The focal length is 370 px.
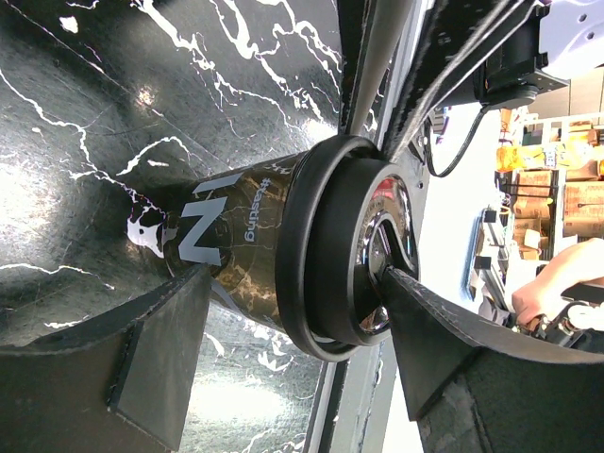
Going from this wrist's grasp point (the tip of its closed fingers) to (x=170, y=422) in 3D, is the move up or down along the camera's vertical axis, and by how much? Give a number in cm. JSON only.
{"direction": "down", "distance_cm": 3.6}

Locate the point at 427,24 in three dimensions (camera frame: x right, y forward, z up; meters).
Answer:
(0.036, 0.107, 0.060)

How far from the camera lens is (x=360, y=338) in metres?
0.126

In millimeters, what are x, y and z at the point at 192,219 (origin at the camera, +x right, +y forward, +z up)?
(-48, 157, 4)

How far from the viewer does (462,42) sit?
0.105 metres

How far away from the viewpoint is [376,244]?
136 mm

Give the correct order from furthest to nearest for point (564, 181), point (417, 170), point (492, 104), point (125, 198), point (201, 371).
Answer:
point (564, 181)
point (417, 170)
point (492, 104)
point (201, 371)
point (125, 198)

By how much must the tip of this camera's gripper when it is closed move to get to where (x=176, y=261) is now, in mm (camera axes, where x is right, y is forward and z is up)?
(-57, 22, 4)

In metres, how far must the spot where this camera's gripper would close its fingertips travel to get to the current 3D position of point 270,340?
0.122

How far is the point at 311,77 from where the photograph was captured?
11.12 inches

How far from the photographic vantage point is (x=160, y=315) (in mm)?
96

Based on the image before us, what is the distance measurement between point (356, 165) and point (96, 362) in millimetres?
93

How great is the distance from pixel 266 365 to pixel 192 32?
0.210 metres

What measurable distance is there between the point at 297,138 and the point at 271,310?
172 millimetres

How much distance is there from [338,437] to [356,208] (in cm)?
29.7

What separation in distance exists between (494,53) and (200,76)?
1.144 feet

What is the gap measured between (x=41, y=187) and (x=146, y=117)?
5.7 cm

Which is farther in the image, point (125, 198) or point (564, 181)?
point (564, 181)

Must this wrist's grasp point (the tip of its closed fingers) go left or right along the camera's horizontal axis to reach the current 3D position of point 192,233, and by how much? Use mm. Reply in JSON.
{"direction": "left", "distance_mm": 45}

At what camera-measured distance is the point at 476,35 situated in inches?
4.05

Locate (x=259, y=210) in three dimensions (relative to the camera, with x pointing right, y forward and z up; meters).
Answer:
(-0.015, 0.127, 0.007)

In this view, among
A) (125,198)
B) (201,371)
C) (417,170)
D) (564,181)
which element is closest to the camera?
(125,198)

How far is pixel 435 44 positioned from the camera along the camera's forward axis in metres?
0.109

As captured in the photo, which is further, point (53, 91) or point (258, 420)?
point (258, 420)

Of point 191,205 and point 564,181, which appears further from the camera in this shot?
point 564,181

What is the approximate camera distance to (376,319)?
0.454 ft

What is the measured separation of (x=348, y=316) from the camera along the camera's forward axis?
117mm
